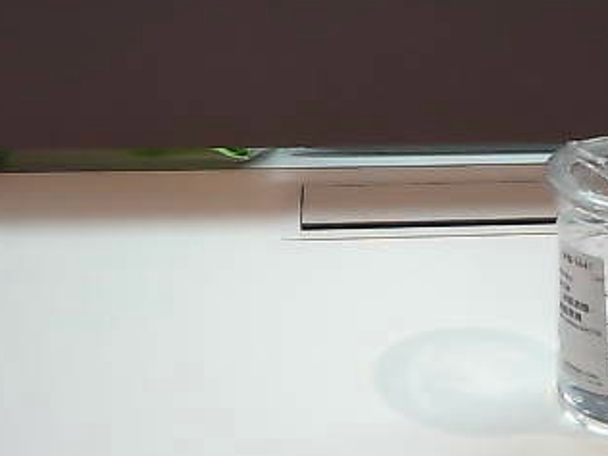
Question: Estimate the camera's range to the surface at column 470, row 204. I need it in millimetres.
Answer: approximately 665 millimetres

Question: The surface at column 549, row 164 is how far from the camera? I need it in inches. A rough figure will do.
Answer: approximately 15 inches

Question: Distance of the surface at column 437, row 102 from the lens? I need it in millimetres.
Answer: approximately 729 millimetres

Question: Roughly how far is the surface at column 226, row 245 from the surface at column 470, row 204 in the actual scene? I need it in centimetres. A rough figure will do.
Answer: approximately 19 centimetres

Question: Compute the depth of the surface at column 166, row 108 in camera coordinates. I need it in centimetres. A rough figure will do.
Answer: approximately 74 centimetres

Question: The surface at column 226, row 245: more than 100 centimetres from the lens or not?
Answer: no

